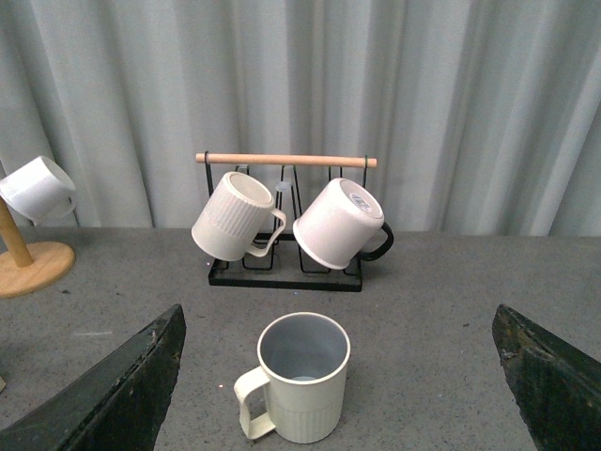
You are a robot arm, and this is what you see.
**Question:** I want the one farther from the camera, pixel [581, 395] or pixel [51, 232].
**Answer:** Pixel [51, 232]

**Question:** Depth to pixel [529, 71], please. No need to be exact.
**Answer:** Around 55 centimetres

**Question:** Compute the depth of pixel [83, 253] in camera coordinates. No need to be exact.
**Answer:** Around 63 centimetres

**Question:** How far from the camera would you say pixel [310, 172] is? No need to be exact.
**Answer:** Around 57 centimetres

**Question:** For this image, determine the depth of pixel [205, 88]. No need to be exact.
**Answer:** Around 57 centimetres

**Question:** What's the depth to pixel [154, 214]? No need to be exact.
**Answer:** Around 71 centimetres

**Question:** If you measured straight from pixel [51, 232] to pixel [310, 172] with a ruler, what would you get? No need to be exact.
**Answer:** Around 50 centimetres

